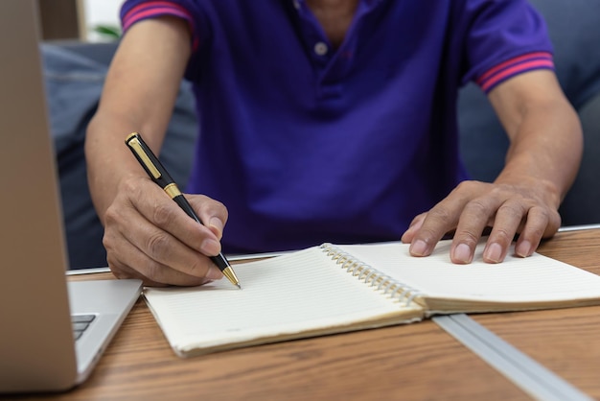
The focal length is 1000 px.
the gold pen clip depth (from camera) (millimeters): 690
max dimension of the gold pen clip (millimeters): 35
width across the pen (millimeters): 9
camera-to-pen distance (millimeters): 684
